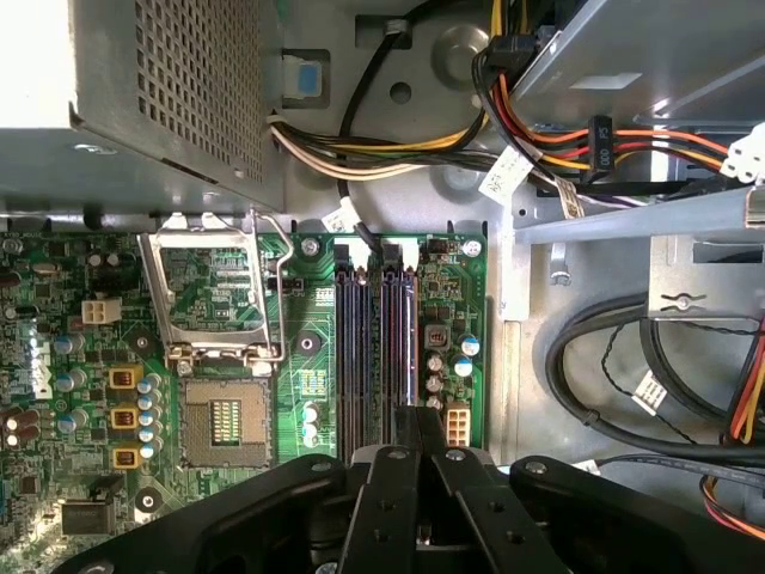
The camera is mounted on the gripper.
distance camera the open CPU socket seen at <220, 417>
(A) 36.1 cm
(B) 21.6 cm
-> B
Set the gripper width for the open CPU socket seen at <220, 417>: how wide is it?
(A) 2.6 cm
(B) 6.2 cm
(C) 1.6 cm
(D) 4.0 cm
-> D
